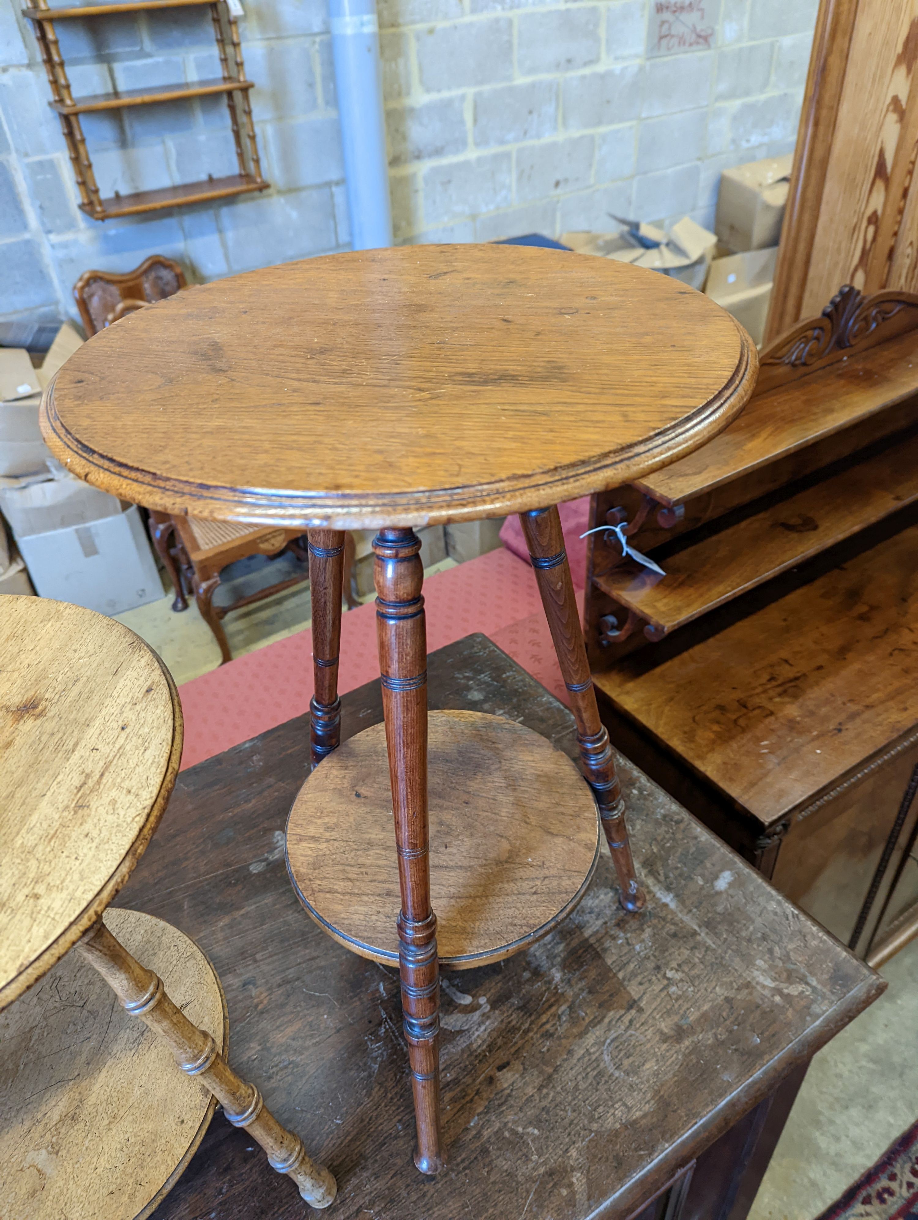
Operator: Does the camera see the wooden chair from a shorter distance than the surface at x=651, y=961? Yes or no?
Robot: No
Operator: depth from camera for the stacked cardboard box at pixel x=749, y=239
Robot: About 3.13 m.
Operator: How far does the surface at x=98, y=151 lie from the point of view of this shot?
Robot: Roughly 2.26 m from the viewpoint.
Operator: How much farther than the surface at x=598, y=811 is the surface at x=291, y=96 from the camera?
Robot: About 1.08 m.
